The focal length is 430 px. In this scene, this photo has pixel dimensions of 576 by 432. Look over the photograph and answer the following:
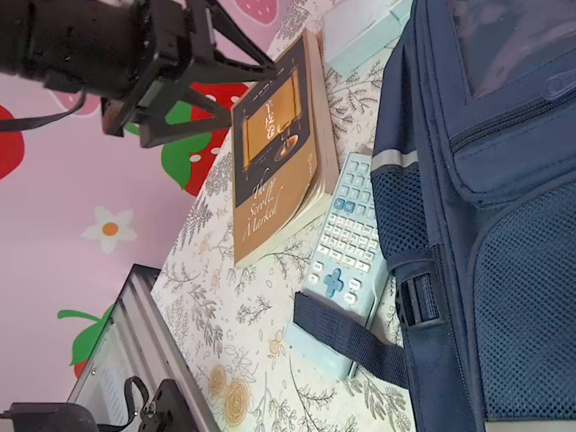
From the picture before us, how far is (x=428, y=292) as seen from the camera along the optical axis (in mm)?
243

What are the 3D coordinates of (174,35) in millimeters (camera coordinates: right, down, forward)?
(-61, -99, 276)

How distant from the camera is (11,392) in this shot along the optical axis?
2.238 ft

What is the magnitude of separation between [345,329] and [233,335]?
17.7 centimetres

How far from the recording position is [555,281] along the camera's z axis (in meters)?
0.17

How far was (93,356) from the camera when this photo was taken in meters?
0.70

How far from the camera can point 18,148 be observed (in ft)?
1.88

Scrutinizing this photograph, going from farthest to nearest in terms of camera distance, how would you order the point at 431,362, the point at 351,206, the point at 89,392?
1. the point at 89,392
2. the point at 351,206
3. the point at 431,362

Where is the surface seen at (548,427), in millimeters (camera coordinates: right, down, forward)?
(105, 81, 154)

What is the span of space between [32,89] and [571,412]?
1.947 ft

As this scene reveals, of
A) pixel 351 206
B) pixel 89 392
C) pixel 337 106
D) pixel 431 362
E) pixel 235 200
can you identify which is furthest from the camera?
pixel 89 392

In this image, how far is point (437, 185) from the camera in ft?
0.81

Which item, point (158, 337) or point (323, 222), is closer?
point (323, 222)

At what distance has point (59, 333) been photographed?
2.227ft

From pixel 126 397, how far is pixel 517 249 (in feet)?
1.63

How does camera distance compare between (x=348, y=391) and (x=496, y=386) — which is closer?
(x=496, y=386)

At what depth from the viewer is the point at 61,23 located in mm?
264

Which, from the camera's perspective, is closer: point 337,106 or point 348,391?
point 348,391

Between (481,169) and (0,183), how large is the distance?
0.55 m

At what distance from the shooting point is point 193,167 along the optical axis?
66.9 cm

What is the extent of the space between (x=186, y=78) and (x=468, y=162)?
0.575 feet

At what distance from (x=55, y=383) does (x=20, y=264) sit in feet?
0.61

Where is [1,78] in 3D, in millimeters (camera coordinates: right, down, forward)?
(-290, -136, 543)
